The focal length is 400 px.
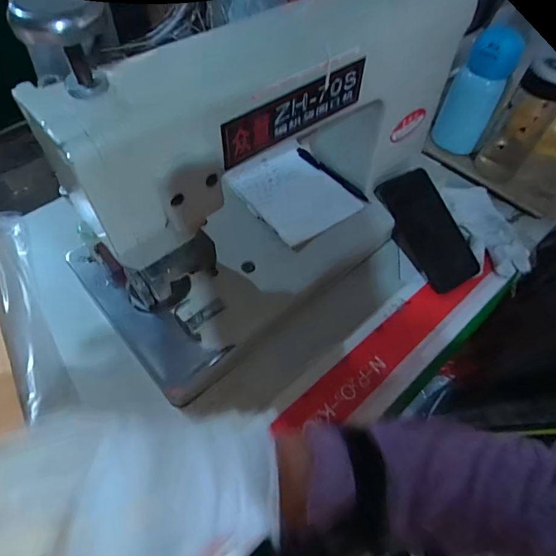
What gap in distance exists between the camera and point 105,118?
259 mm

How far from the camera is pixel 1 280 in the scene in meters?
0.51

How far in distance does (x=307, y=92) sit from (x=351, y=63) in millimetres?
53

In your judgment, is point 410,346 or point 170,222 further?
point 410,346

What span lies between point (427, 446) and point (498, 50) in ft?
1.84

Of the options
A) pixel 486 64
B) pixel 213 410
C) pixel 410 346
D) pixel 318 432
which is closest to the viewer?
pixel 318 432

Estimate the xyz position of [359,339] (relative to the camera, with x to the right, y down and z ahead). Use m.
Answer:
(0.101, 0.077, 0.493)

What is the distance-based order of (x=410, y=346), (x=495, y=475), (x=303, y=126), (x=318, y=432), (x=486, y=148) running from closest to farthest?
(x=495, y=475)
(x=318, y=432)
(x=303, y=126)
(x=410, y=346)
(x=486, y=148)

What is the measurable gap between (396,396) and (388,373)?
28 mm

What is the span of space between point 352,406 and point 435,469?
196mm

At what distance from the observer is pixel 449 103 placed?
65.6 centimetres

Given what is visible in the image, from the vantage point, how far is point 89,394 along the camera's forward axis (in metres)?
0.44

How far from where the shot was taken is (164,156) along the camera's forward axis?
278mm

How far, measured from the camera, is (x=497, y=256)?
557 mm

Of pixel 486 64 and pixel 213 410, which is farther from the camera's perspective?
pixel 486 64

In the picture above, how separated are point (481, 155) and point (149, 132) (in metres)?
0.58

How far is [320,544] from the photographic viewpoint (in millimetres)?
459

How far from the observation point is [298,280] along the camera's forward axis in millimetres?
496

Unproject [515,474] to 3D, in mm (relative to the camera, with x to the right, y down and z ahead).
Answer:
(145, 120, 244)

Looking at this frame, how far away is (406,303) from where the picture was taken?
0.53 metres

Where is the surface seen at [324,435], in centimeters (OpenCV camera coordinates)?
(3.3, 11.0, 27.9)

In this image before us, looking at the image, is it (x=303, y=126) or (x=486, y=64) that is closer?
(x=303, y=126)

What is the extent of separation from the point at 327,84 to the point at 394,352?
308mm
